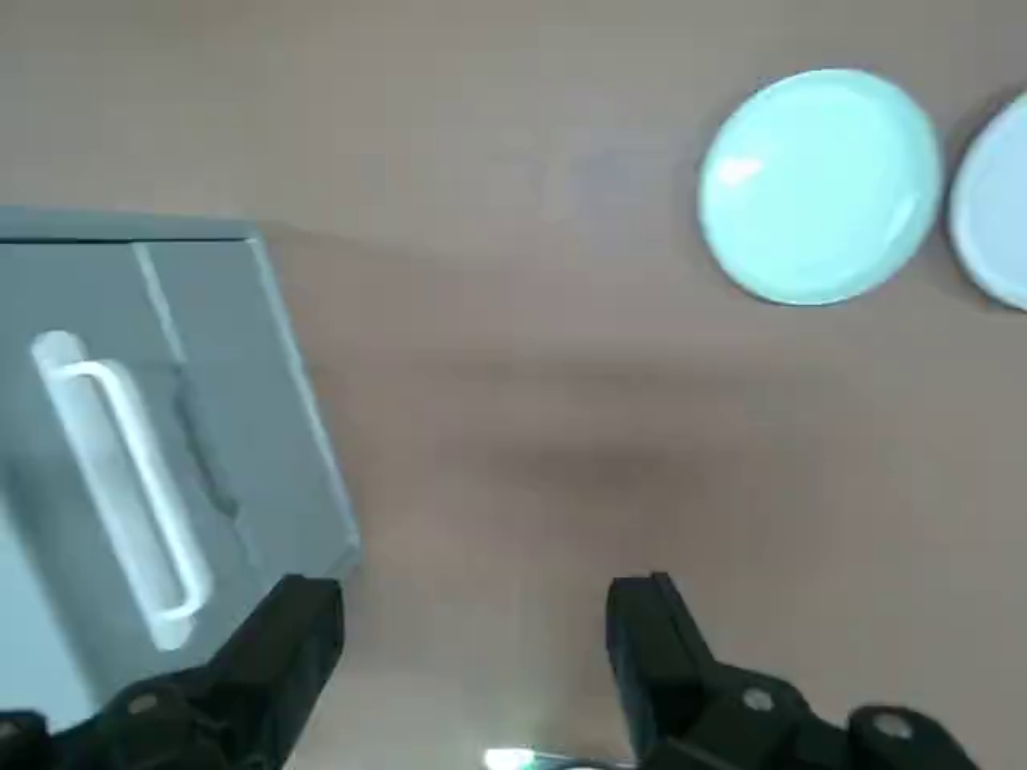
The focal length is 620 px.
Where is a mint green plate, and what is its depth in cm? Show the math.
Pixel: (822, 172)
Edge pixels: (700, 186), (941, 186)
Apparent span = 941 - 700 = 241 px
Physical span: about 18.9 cm
Distance = focal length * physical span / apparent span = 620 * 18.9 / 241 = 48.6 cm
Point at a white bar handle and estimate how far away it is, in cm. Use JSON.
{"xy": [116, 380], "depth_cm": 35.6}
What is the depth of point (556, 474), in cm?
60.8
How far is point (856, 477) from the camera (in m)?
0.572
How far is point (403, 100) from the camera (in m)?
0.546
